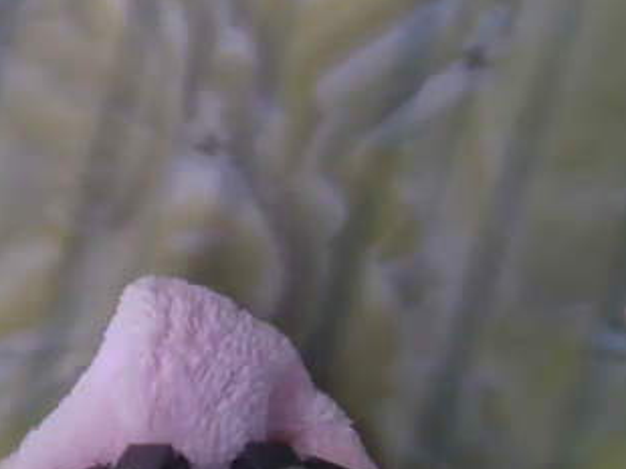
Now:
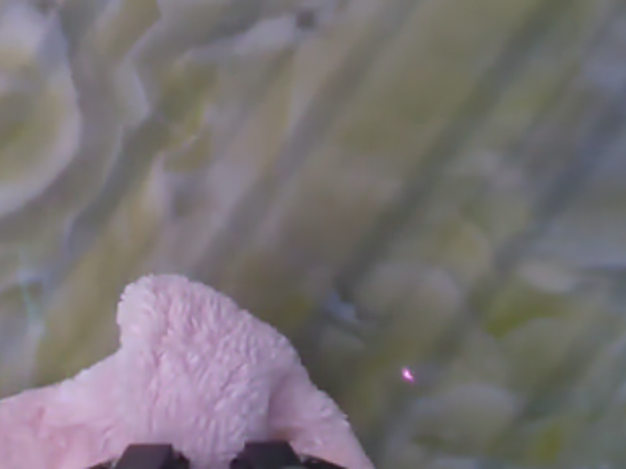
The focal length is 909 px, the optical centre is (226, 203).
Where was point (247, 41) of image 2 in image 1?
[421, 105]
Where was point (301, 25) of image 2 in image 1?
[472, 66]
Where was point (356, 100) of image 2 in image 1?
[554, 121]
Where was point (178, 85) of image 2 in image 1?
[367, 174]
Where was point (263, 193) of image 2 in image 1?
[490, 249]
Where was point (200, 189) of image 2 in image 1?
[424, 268]
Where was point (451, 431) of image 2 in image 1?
out of view
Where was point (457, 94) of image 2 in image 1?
out of view
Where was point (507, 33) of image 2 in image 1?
out of view
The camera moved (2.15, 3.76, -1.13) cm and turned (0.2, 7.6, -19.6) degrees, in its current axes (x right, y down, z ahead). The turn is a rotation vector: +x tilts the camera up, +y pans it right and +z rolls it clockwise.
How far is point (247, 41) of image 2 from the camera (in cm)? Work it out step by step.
In image 1: (421, 105)
Lens distortion: small
With the camera's turn undone = (421, 105) rotated by (-0.2, -7.6, 19.6) degrees = (320, 160)
Disparity in y = 160 - 41 = 119 px
Pixels from centre = 160 - 203 = -43 px
Depth = (focal length · move down - pixels from centre · move ahead) / disparity = (909 · 3.76 - (-43) · (-1.13)) / 119 = (3417.84 - 48.59) / 119 = 3369.25 / 119 = 28.3 cm
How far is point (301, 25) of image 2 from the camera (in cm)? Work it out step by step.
In image 1: (472, 66)
Lens distortion: small
With the camera's turn undone = (472, 66) rotated by (-0.2, -7.6, 19.6) degrees = (378, 141)
Disparity in y = 141 - 25 = 116 px
Pixels from centre = 141 - 203 = -62 px
Depth = (focal length · move down - pixels from centre · move ahead) / disparity = (909 · 3.76 - (-62) · (-1.13)) / 116 = (3417.84 - 70.06) / 116 = 3347.78 / 116 = 28.9 cm
